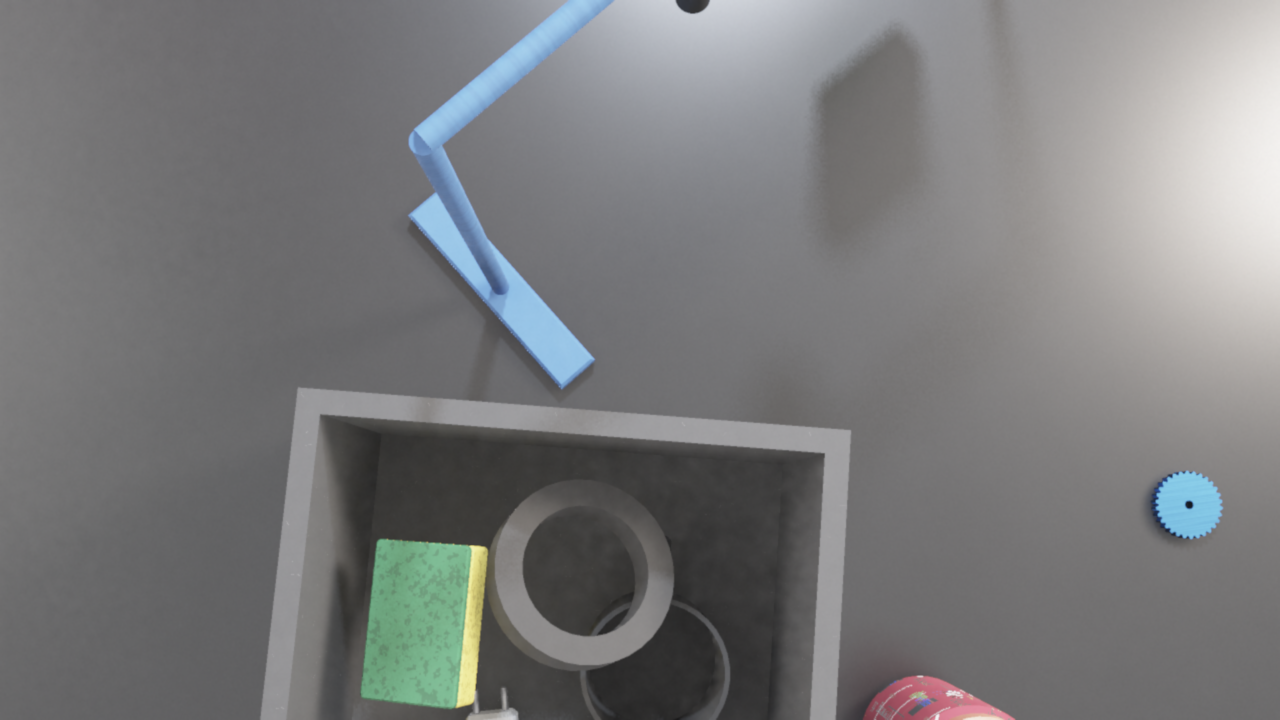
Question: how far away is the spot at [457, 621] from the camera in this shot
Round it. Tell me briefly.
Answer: Close to 0.66 m.

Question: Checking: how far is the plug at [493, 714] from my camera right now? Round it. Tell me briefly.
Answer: That's 0.76 m.

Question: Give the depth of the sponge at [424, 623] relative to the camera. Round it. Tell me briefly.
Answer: 0.66 m.

